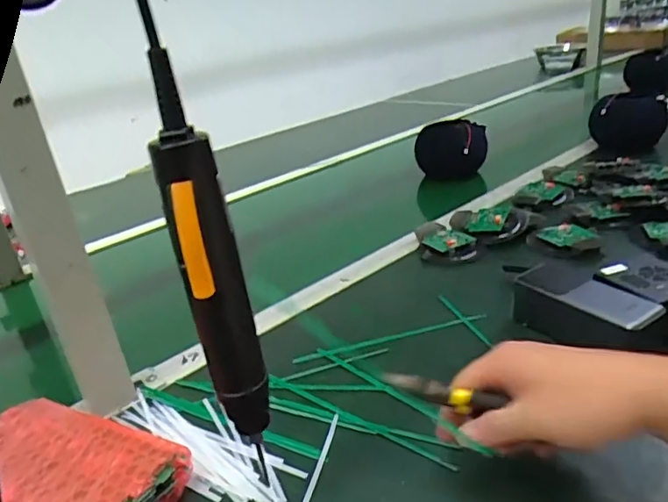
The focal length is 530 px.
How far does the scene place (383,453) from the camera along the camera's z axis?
0.422 m

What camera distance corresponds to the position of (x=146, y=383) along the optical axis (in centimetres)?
54.1

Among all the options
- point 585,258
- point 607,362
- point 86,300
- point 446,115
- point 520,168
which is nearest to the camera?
point 607,362

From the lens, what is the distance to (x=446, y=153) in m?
0.965

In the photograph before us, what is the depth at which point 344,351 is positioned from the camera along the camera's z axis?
0.548m

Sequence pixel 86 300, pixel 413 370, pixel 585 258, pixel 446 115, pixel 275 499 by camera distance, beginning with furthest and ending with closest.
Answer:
1. pixel 446 115
2. pixel 585 258
3. pixel 413 370
4. pixel 86 300
5. pixel 275 499

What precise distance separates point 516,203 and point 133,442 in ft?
2.114

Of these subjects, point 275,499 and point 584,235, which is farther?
point 584,235

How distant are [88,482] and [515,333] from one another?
422 millimetres

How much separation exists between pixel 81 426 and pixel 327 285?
335mm

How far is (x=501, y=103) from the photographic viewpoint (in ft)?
5.324

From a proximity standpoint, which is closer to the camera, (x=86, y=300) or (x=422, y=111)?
(x=86, y=300)

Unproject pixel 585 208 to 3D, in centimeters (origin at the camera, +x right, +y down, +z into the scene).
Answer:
(36.4, -6.2, 77.1)

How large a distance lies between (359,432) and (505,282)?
27.8 centimetres

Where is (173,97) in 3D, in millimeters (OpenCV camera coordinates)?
(-79, -75, 262)

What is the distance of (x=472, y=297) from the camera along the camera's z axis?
62.4cm

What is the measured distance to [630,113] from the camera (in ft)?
3.301

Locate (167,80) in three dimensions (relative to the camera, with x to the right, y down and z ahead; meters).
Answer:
(-0.080, -0.082, 0.256)

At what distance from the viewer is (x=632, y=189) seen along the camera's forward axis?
2.486 feet

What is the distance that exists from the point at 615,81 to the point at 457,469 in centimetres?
227.2

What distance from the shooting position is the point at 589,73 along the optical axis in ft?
6.109

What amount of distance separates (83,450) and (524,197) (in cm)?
69.8

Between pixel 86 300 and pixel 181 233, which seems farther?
pixel 86 300
